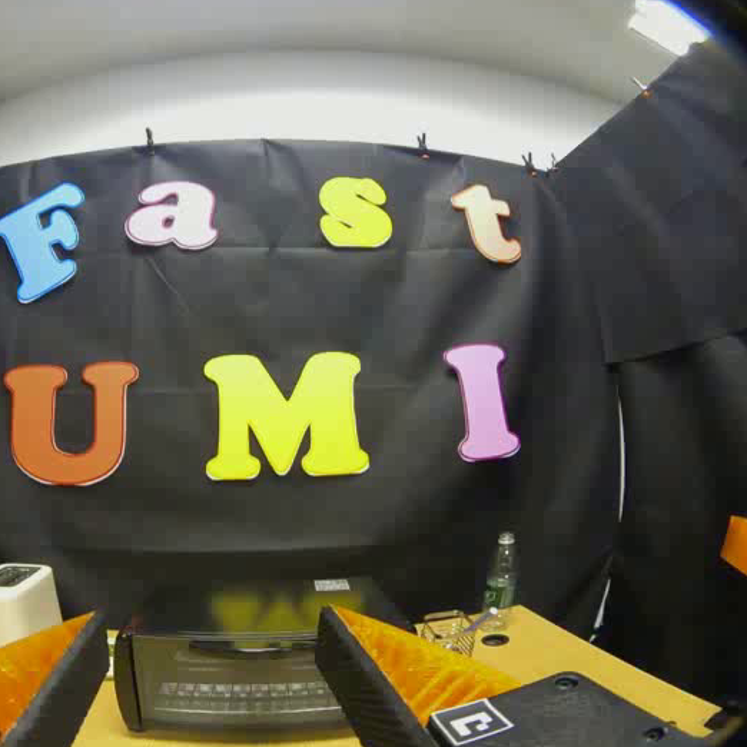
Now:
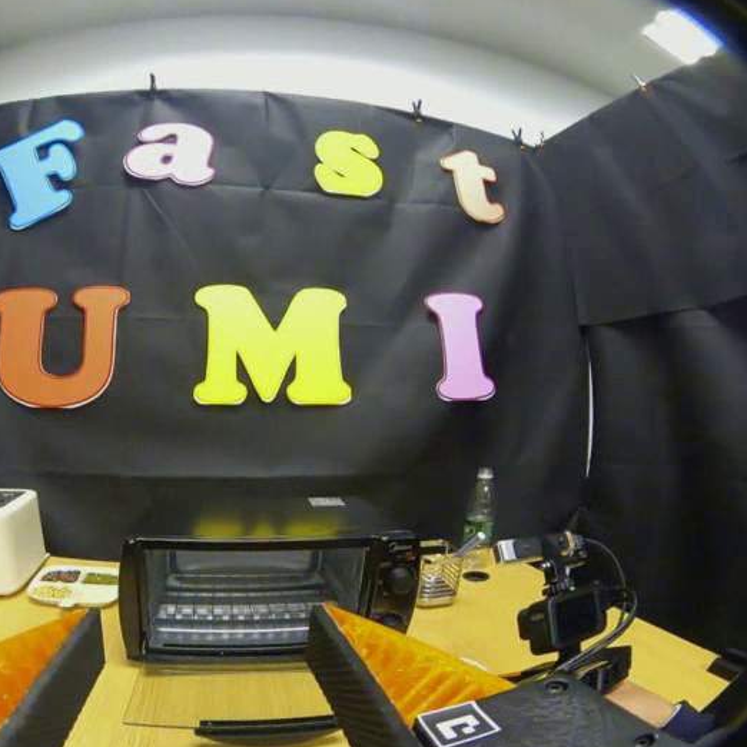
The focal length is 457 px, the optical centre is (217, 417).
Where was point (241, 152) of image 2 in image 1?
[243, 209]
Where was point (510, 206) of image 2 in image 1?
[526, 242]
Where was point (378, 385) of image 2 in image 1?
[397, 450]
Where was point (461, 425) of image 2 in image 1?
[485, 485]
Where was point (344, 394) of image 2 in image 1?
[361, 462]
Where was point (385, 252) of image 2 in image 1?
[399, 306]
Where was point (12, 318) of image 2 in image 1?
[24, 395]
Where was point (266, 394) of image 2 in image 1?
[281, 466]
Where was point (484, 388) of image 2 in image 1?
[508, 445]
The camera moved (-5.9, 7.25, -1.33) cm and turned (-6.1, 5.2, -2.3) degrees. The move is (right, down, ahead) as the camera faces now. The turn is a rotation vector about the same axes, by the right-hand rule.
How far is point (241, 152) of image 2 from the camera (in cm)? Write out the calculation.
Same point in image 1: (243, 209)
Lens distortion: too large to triangulate
Estimated depth ≈ 96.9 cm
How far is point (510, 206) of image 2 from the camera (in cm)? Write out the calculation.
Same point in image 1: (526, 242)
Lens distortion: too large to triangulate
Estimated depth ≈ 95.0 cm
